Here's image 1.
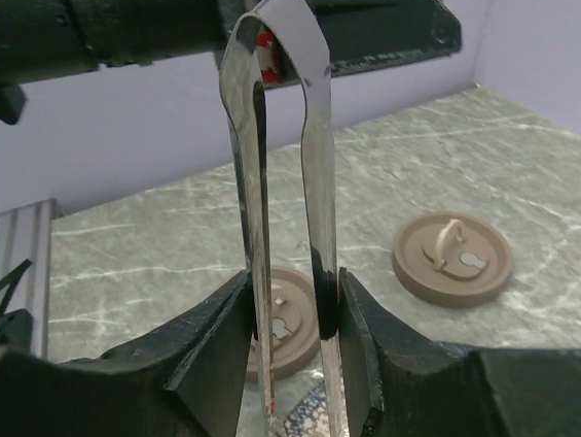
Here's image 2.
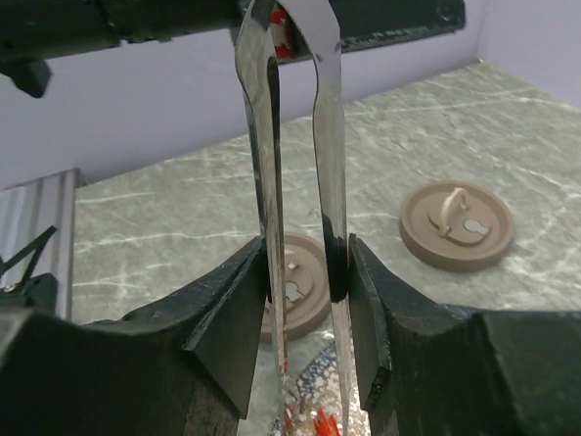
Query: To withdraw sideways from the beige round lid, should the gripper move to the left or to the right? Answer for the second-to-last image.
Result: left
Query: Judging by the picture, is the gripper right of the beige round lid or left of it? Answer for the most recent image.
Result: left
